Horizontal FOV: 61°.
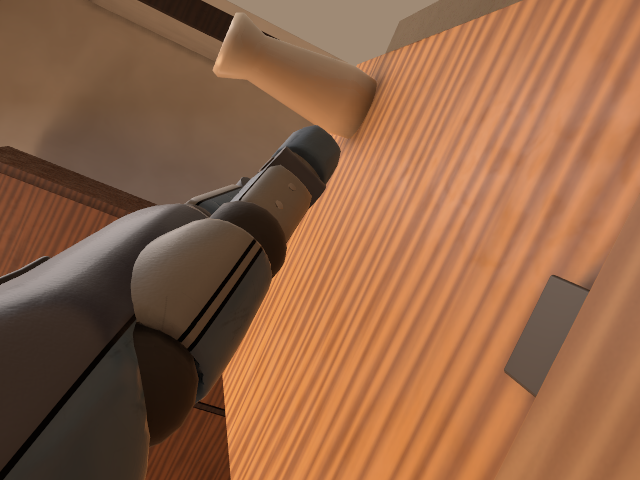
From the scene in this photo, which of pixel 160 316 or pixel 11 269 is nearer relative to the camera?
pixel 160 316

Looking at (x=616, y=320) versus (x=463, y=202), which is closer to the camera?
(x=616, y=320)

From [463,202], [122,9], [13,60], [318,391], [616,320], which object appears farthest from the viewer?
[13,60]

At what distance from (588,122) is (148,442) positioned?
1.131 ft

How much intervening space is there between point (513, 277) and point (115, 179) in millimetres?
3159

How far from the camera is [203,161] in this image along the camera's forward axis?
3279 mm

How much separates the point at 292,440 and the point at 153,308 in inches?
22.00

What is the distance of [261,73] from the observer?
31.33 inches

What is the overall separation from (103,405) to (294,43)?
222.5 centimetres

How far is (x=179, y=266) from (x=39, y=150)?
3.413 m

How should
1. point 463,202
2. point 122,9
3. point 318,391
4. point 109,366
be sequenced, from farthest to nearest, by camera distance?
point 122,9
point 318,391
point 463,202
point 109,366

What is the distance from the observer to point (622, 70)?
0.331m

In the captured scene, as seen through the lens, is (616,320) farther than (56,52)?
No

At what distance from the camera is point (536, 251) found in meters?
0.341

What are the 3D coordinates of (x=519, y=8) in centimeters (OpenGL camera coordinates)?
(17.8, 20.7, -48.9)

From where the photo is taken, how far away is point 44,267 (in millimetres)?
85

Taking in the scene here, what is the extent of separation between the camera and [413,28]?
13.424 feet

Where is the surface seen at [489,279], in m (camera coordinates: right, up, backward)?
(0.116, -0.027, -0.376)

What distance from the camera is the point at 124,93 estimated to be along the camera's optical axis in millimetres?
3113

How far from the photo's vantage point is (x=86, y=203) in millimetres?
2501

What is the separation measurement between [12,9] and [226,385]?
9.311ft

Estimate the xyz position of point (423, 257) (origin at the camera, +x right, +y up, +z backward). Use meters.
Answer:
(0.090, -0.015, -0.478)

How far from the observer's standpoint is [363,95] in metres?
0.813
